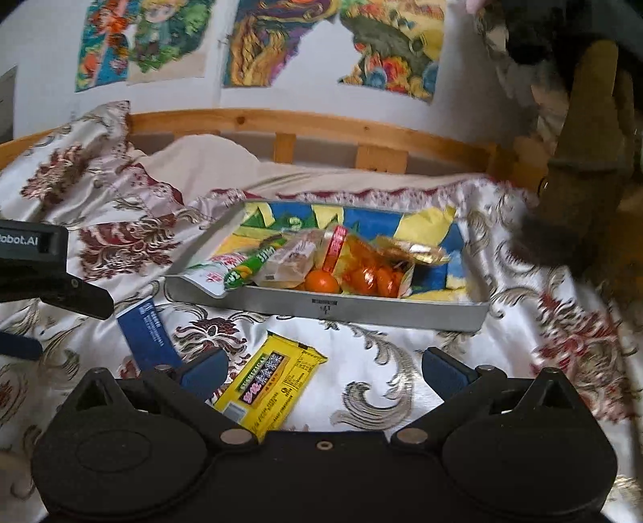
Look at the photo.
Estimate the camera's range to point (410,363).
The camera is 243 mm from point (410,363).

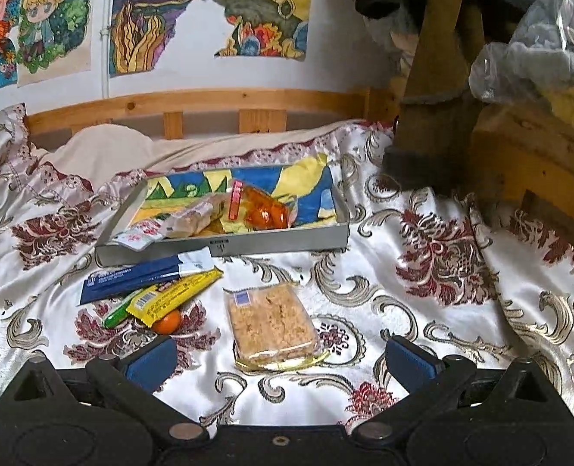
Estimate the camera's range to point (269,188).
The camera is 582 mm from point (269,188).

